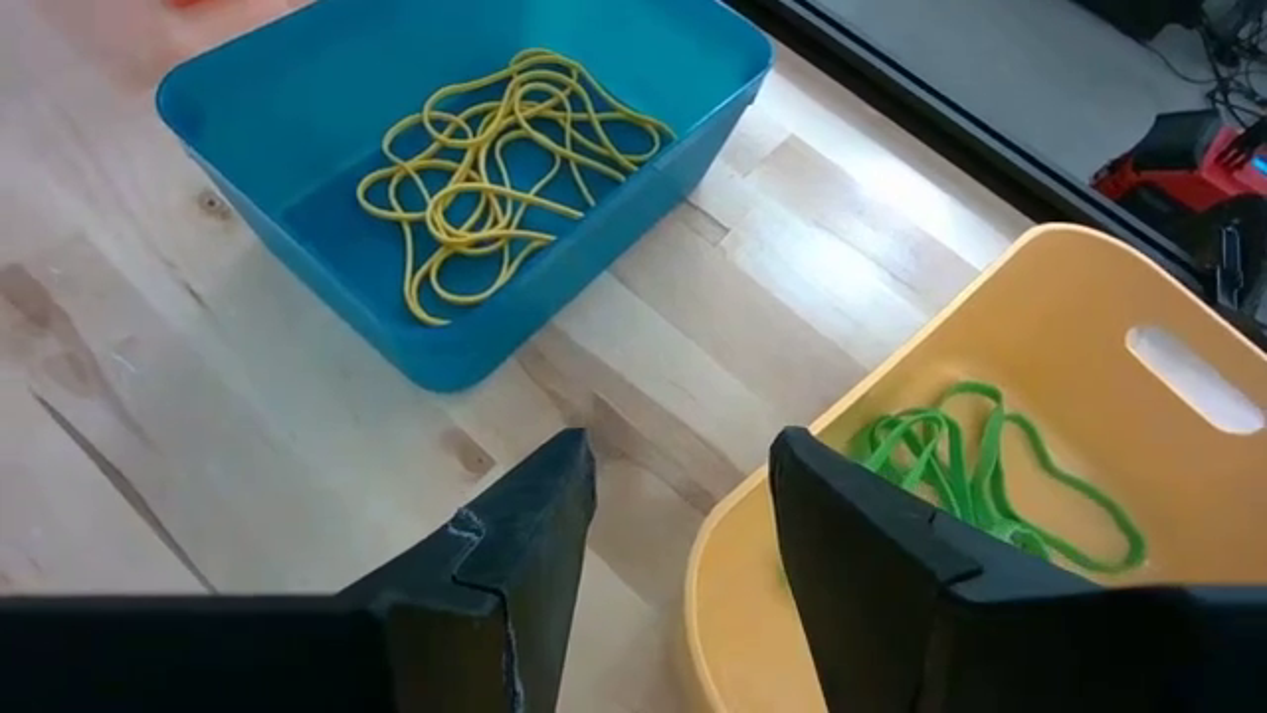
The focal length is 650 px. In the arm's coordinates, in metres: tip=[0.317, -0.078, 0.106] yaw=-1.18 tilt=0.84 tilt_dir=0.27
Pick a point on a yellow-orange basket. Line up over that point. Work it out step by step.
Yellow-orange basket: pixel (1109, 298)
Spot straight below the gripper: (615, 569)
Gap right in the image ≈ 0.163 m
Gap up in the image ≈ 0.083 m
Image right, in the arm's axes = (cos(yaw), sin(yaw)) = (cos(-1.18), sin(-1.18)) = (0.381, -0.925)
Image up, in the arm's axes = (-sin(yaw), cos(yaw)) = (0.925, 0.381)
Move = gap right × image right + gap up × image up = 0.163 × (0.381, -0.925) + 0.083 × (0.925, 0.381) = (0.139, -0.119) m
Target = tip + move = (0.317, -0.078) + (0.139, -0.119) = (0.456, -0.197) m
Length of the move = √(0.139² + (-0.119)²) = 0.183 m
Lined up already (within 0.02 m)? 0.183 ≥ 0.02, so no
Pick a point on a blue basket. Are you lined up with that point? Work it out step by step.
Blue basket: pixel (297, 119)
Spot straight below the gripper: (615, 569)
Gap right in the image ≈ -0.124 m
Gap up in the image ≈ 0.151 m
Image right, in the arm's axes = (cos(yaw), sin(yaw)) = (cos(-1.18), sin(-1.18)) = (0.381, -0.925)
Image up, in the arm's axes = (-sin(yaw), cos(yaw)) = (0.925, 0.381)
Move = gap right × image right + gap up × image up = -0.124 × (0.381, -0.925) + 0.151 × (0.925, 0.381) = (0.092, 0.172) m
Target = tip + move = (0.317, -0.078) + (0.092, 0.172) = (0.409, 0.094) m
Length of the move = √(0.092² + 0.172²) = 0.195 m
Lined up (within 0.02 m)? 0.195 ≥ 0.02, so no
